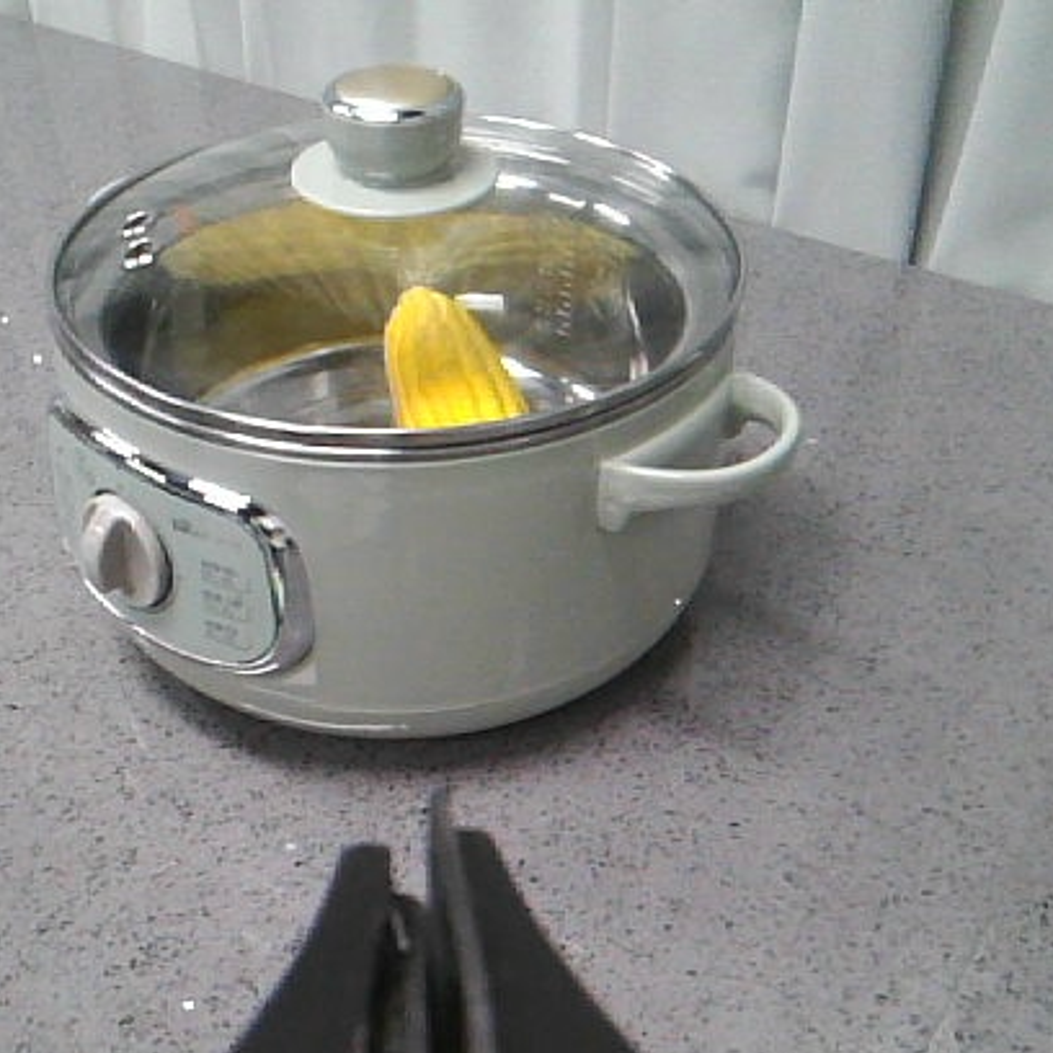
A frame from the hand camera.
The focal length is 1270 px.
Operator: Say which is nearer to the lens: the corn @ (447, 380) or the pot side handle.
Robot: the pot side handle
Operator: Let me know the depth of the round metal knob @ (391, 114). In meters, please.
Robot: approx. 0.398 m
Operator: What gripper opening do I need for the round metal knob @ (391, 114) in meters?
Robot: approx. 0.043 m
